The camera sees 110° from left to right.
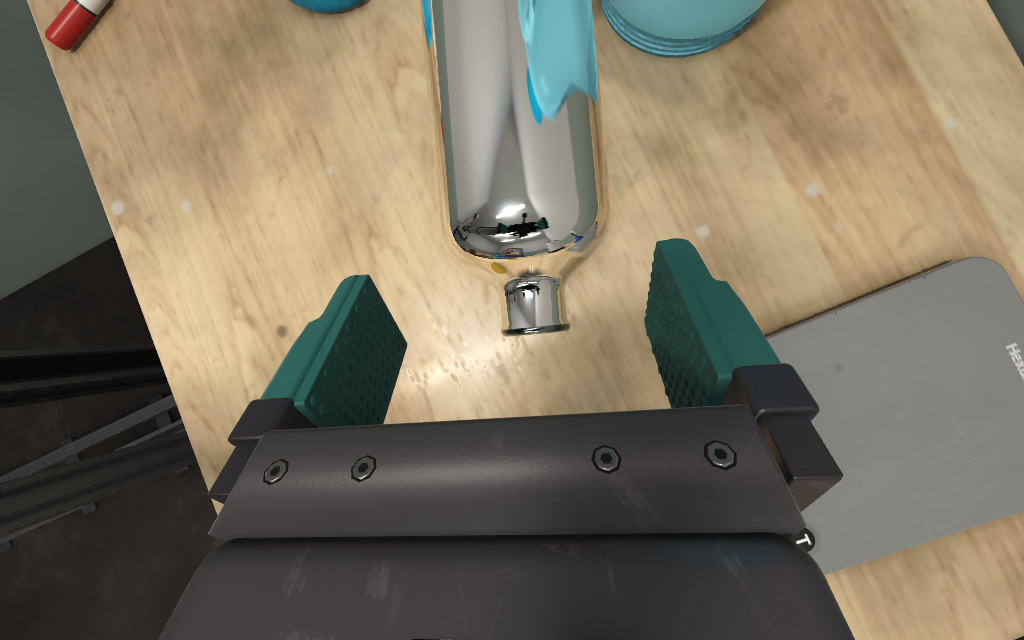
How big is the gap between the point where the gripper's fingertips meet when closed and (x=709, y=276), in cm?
6.3

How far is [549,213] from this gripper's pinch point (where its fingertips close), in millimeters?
80

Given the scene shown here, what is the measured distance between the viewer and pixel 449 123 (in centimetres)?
20.6

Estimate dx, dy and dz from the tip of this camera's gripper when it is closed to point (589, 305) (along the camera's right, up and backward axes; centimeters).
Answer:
(6.3, 0.5, -16.6)

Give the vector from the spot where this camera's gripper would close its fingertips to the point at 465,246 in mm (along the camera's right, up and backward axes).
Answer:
(-28, 36, -79)

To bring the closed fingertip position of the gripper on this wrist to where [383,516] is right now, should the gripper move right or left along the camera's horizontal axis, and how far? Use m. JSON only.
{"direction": "left", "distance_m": 0.022}

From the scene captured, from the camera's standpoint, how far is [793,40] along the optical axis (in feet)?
0.91

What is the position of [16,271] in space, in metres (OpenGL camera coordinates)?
(-1.888, 0.185, -1.369)

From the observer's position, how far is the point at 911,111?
26.7 cm

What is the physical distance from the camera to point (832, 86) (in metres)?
0.28

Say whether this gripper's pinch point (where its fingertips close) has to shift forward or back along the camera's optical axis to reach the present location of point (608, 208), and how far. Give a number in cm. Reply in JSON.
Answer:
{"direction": "forward", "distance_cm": 8.4}

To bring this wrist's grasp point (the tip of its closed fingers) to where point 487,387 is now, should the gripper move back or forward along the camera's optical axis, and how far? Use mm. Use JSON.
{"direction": "forward", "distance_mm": 177}

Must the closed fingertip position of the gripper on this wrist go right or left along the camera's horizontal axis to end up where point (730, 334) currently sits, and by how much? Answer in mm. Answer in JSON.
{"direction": "right", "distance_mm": 49}

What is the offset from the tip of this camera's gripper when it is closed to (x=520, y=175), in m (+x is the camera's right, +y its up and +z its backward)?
(0.004, 0.069, -0.058)

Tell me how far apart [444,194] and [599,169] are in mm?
92

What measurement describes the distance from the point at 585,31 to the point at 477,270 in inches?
6.03

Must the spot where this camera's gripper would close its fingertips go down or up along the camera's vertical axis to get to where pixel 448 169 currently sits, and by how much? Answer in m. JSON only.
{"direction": "up", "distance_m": 0.080}

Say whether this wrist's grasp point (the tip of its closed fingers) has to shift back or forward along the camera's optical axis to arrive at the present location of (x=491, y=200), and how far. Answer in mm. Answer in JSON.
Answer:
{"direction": "forward", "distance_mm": 61}

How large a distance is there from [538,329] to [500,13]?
173mm

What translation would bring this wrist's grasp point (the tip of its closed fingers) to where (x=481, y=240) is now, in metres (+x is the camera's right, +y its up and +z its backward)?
(-0.018, 0.037, -0.071)
